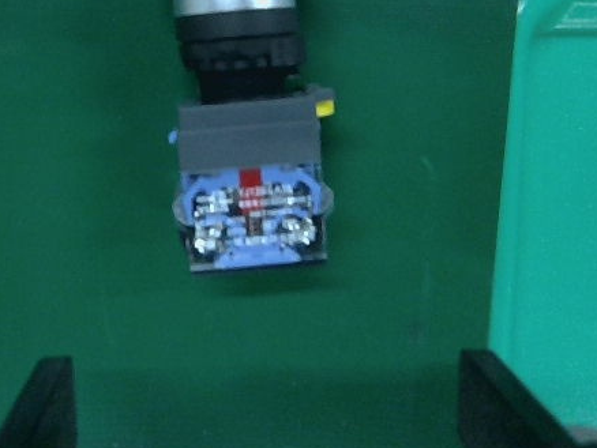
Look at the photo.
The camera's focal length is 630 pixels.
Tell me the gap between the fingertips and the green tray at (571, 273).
6.1 inches.
